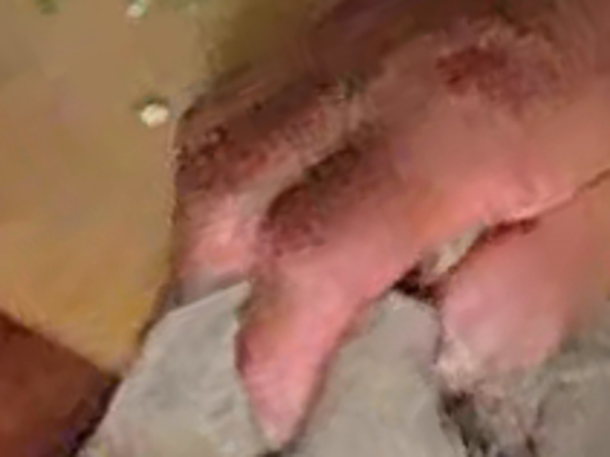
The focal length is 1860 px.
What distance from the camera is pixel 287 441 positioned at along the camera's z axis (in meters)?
0.368

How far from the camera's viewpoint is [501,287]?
1.219ft

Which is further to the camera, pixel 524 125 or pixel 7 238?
pixel 7 238

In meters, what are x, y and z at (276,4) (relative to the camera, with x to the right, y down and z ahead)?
(-0.007, -0.053, 0.446)

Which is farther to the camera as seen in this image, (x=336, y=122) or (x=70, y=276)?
(x=70, y=276)

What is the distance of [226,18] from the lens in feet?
1.449

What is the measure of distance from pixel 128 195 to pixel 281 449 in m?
0.083

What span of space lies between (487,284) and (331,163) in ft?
0.129

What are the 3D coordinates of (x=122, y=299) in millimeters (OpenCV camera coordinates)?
(-40, 16, 411)

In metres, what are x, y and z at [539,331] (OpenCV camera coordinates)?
(0.047, 0.021, 0.374)

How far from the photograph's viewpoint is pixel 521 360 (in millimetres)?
375

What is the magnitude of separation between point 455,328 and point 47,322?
0.099 metres

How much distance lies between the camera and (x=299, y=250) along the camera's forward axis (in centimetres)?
35.9

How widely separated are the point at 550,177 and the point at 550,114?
13mm

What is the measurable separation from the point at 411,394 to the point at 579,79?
71 mm

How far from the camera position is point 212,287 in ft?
1.227

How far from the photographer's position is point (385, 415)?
35.6cm

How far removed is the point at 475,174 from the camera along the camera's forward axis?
0.364m

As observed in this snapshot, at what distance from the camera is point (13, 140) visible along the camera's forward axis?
17.20 inches

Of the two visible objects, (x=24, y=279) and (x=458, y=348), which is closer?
(x=458, y=348)

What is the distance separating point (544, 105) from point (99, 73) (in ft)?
0.390
